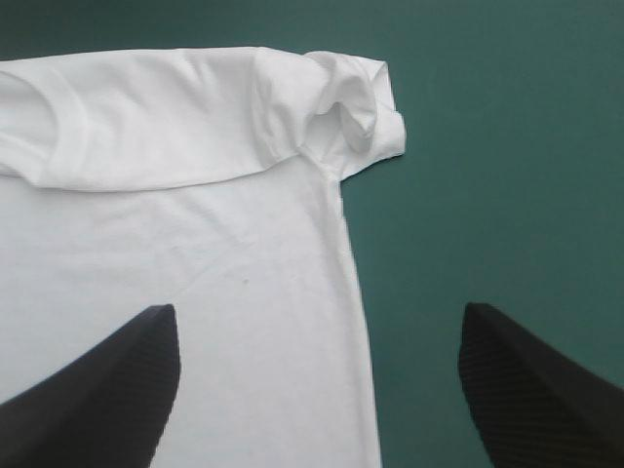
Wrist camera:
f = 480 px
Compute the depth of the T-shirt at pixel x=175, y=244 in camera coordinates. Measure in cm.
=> 38.7
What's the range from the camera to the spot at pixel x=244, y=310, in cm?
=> 37.4
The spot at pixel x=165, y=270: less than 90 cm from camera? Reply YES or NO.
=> YES
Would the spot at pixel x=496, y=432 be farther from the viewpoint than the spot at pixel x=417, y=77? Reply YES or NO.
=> NO
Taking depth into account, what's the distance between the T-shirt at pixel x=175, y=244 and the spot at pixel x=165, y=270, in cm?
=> 2.2
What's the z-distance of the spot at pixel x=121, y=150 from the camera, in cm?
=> 39.9
